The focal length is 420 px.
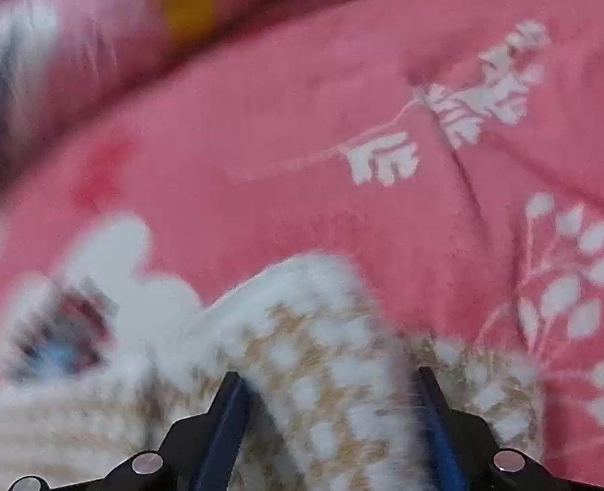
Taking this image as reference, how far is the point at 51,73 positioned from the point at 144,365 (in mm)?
384

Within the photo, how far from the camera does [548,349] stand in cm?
10.3

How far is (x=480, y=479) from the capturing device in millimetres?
71

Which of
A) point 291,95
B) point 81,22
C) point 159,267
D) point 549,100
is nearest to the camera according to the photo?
point 549,100

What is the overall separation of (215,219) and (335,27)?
187 millimetres

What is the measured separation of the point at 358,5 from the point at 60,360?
326mm

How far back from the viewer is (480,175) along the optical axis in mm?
153

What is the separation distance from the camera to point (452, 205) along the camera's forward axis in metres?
0.150

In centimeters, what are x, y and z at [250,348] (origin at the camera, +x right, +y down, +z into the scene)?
(-1.6, 3.1, 12.7)

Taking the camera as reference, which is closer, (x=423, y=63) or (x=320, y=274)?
(x=320, y=274)

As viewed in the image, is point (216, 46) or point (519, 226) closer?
point (519, 226)

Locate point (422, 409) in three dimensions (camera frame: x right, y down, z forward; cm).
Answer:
(3.1, 4.2, 10.0)

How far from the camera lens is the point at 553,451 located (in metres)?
0.087

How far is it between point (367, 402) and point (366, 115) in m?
0.152

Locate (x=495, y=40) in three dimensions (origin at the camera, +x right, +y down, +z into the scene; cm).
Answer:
(11.0, -12.3, 20.8)

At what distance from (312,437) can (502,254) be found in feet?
0.273

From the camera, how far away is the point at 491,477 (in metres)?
0.070

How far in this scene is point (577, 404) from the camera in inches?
3.57

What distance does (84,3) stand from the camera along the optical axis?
0.327 metres

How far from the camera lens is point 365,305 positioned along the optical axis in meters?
0.118

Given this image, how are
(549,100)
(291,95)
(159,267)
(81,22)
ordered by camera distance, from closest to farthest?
(549,100), (159,267), (291,95), (81,22)

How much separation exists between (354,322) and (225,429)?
46mm

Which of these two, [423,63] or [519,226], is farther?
[423,63]
